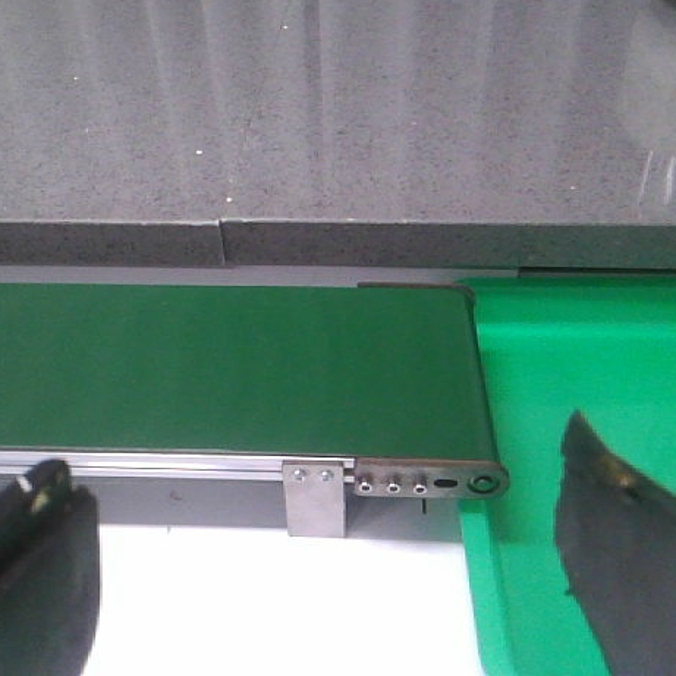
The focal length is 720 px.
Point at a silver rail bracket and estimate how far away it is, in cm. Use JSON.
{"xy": [316, 497], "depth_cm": 40.2}
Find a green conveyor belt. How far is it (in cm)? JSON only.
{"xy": [135, 368], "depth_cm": 44.5}
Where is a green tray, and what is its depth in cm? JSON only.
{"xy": [663, 368], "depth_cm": 52.6}
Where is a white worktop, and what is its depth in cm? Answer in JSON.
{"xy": [222, 603], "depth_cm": 39.9}
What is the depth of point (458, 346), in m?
0.45
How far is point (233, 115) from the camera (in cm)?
67.2
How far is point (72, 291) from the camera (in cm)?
50.4
